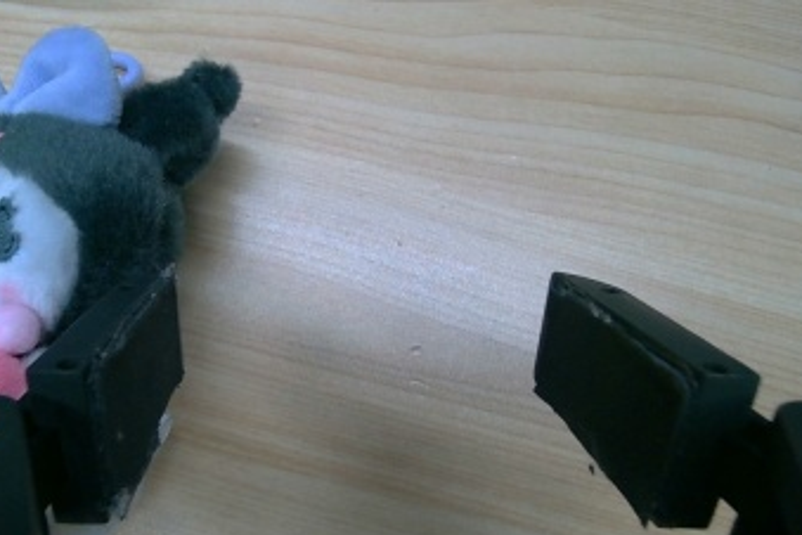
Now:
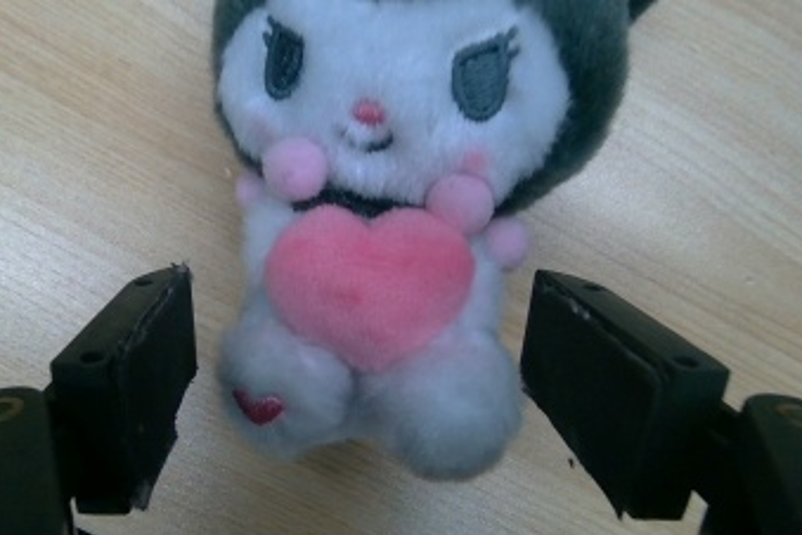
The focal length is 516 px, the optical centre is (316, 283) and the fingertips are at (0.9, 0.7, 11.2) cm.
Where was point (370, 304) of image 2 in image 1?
out of view
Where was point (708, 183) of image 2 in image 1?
[355, 278]
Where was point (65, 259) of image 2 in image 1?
out of view
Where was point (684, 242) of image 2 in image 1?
[349, 329]
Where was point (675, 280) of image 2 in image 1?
[348, 363]
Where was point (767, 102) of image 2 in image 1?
[382, 209]
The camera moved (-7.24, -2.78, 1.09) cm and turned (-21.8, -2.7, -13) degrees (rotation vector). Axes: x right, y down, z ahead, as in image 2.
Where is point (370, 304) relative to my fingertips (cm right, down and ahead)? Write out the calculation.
Match in image 1: out of view, so can't triangulate
Estimated depth: about 7.4 cm
Right of the camera = (x - centre x) * depth / focal length = (370 - 316) * 7.4 / 516 = 0.8 cm
Down from the camera = (y - centre y) * depth / focal length = (304 - 283) * 7.4 / 516 = 0.3 cm
Offset = (right, down, depth) - fingertips = (0.8, 0.3, 7.4) - (0.9, 0.7, 11.2) = (-0.1, -0.4, -3.8) cm
Between the fingers? maybe
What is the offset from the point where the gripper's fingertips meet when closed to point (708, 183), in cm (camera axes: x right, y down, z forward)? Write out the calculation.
Match in image 1: (355, 278)
Lens distortion: small
Corrected for the turn = (355, 278) rotated by (21.8, 2.7, 13) degrees = (407, 85)
Disparity in x = 407 - 708 = -301 px
Pixels from centre = 407 - 316 = 91 px
Depth = (focal length * move right - pixels from centre * move ahead) / disparity = (516 * (-7.24) - 91 * 1.09) / (-301) = (-3735.84 - 99.19) / (-301) = -3835.03 / (-301) = 12.7 cm
Right of the camera = (x - centre x) * depth / focal length = (708 - 316) * 12.7 / 516 = 9.6 cm
Down from the camera = (y - centre y) * depth / focal length = (183 - 283) * 12.7 / 516 = -2.5 cm
Offset = (right, down, depth) - fingertips = (9.6, -2.5, 12.7) - (0.9, 0.7, 11.2) = (8.7, -3.2, 1.5) cm
Between the fingers? no
